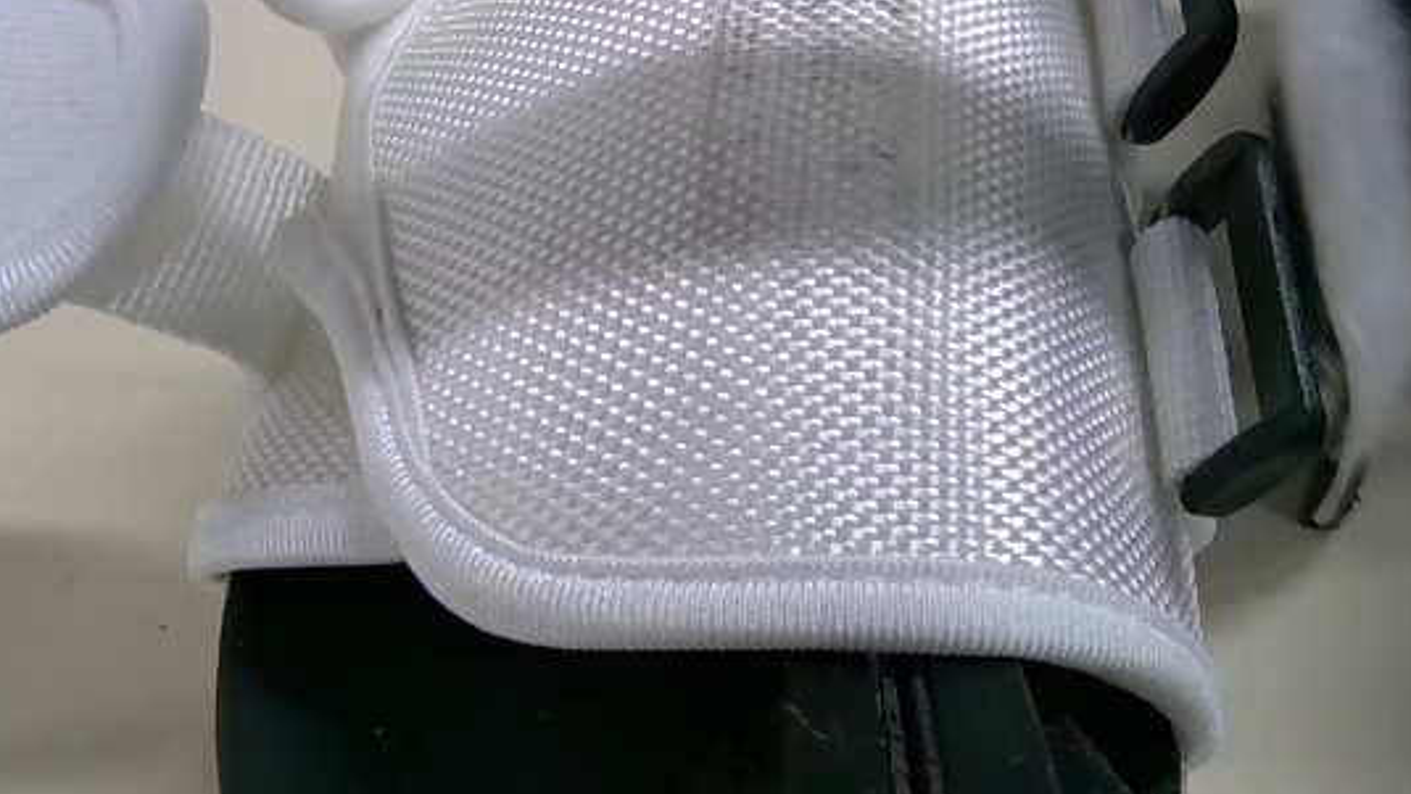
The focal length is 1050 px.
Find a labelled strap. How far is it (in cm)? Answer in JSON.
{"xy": [193, 280], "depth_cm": 11.4}
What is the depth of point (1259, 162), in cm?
10.3
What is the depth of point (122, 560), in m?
0.133
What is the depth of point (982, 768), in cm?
6.4
